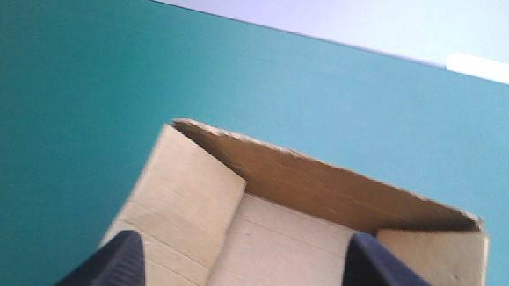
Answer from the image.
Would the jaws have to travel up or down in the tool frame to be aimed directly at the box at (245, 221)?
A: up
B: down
B
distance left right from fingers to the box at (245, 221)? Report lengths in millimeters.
4 millimetres to the right
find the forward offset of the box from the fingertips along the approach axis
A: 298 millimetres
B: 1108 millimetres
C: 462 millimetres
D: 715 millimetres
A
